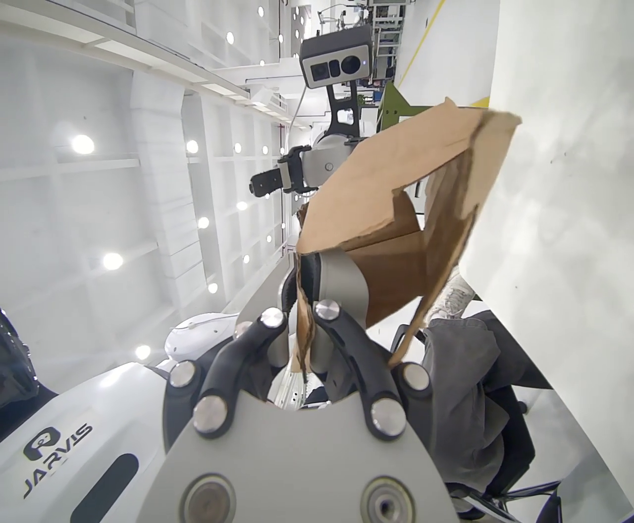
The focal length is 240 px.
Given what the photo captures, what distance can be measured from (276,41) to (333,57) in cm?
731.7

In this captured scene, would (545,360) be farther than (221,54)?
No

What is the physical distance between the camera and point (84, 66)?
2.880 metres

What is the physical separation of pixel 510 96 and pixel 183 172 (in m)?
4.710

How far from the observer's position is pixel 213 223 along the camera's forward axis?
4.662 metres

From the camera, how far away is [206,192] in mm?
4531

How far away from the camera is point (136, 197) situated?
3.693 metres

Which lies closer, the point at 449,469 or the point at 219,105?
the point at 449,469

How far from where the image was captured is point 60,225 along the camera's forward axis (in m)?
2.834

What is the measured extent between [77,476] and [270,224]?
6207 millimetres

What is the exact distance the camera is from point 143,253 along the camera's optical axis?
379.9cm

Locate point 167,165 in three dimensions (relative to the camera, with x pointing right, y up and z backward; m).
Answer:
(-2.337, 1.373, -3.883)

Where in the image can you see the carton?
[396,164]

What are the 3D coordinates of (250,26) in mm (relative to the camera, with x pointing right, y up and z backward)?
(-1277, 4964, -5049)

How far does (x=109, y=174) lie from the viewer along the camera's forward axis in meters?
3.321

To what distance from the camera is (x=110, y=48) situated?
2853 millimetres

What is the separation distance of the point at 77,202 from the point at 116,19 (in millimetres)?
2592

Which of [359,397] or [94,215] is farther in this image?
[94,215]
